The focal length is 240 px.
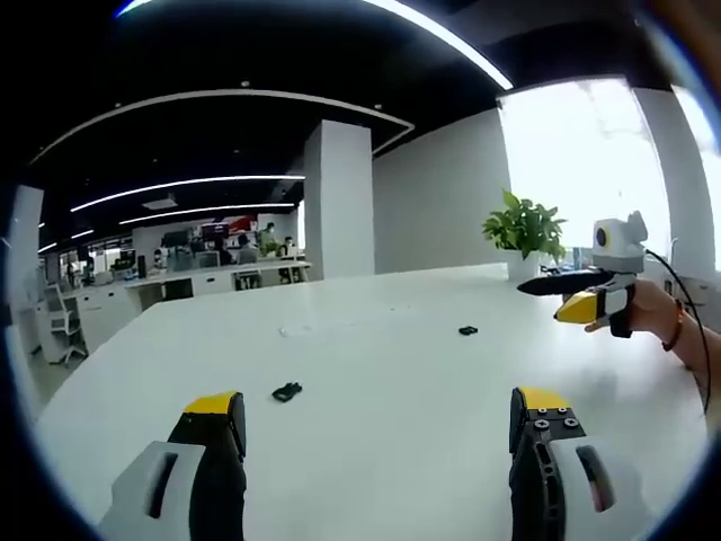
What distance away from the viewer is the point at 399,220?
3374 millimetres

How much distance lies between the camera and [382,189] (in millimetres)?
3573

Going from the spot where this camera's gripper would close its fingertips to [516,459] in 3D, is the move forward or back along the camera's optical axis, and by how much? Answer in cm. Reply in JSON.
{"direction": "back", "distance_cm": 6.4}

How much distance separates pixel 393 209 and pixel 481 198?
1459mm

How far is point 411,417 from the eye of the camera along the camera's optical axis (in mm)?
185

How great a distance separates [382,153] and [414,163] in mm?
776

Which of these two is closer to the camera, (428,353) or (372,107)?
(428,353)

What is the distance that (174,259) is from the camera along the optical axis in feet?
11.659

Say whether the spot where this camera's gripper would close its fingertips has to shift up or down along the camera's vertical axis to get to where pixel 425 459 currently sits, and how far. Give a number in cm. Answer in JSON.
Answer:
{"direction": "down", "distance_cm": 7.6}

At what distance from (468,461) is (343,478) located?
8.8 cm

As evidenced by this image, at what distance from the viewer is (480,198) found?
2.287 metres

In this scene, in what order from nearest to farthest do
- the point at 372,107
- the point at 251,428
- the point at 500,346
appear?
the point at 251,428 → the point at 500,346 → the point at 372,107

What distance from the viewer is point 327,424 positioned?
0.179 m

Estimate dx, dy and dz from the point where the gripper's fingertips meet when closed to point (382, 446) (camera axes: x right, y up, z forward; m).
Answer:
(0.011, -0.074, 0.027)

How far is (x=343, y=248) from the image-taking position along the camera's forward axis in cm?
269.5

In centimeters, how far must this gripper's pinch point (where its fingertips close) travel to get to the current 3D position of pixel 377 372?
15.4

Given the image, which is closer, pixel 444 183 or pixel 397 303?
pixel 397 303

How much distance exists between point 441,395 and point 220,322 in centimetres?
46.4

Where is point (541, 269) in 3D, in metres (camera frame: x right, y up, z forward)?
(0.962, 0.079, 1.105)

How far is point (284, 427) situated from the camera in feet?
0.554

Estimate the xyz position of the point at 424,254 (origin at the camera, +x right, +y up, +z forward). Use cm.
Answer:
(69.5, 39.1, 309.8)

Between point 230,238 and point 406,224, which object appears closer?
point 406,224

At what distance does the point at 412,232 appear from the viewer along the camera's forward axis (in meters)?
3.204

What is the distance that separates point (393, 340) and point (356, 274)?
2.484 m

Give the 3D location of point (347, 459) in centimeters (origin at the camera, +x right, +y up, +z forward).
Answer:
(-1.7, -12.7, 13.9)

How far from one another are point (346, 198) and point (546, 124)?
95.35 inches

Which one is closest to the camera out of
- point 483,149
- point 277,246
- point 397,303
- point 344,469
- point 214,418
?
point 214,418
